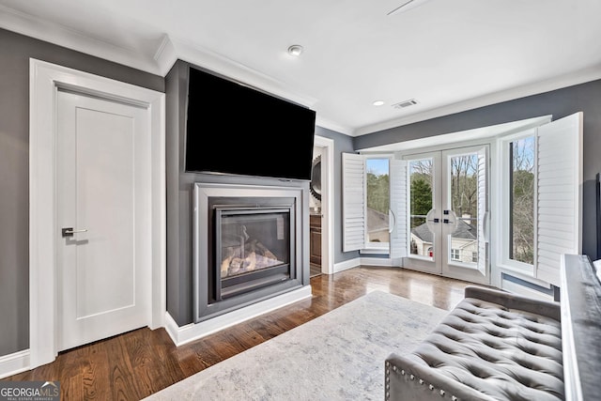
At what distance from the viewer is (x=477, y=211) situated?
381 cm

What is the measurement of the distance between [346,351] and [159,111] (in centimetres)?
269

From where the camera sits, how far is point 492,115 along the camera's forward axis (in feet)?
10.2

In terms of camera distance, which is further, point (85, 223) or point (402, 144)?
point (402, 144)

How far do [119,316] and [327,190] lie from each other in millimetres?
3066

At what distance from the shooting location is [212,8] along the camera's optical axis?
173cm

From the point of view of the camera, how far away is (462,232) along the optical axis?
13.1 feet

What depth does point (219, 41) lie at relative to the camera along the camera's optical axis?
2.09 m

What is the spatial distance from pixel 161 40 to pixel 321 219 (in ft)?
10.4

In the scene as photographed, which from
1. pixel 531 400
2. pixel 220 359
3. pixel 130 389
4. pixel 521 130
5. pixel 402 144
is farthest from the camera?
pixel 402 144

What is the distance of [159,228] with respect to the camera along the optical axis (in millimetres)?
2359

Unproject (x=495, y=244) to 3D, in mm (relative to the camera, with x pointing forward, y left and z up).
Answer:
(3615, -2793, -633)

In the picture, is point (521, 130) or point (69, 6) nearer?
point (69, 6)

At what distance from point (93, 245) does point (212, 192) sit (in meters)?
1.07

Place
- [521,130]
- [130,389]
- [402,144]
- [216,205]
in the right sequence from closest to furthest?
[130,389], [216,205], [521,130], [402,144]

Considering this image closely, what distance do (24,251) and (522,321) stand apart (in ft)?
11.0

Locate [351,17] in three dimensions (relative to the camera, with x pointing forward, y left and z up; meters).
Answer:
(1.80, -0.37, 1.31)

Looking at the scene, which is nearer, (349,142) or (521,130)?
(521,130)

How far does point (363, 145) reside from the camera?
4551 millimetres

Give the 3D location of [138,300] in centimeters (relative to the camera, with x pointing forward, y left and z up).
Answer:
(235, 151, -93)

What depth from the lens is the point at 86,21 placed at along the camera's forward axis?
1.83 metres

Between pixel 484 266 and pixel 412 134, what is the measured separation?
218 centimetres

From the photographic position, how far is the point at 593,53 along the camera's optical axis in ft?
7.23
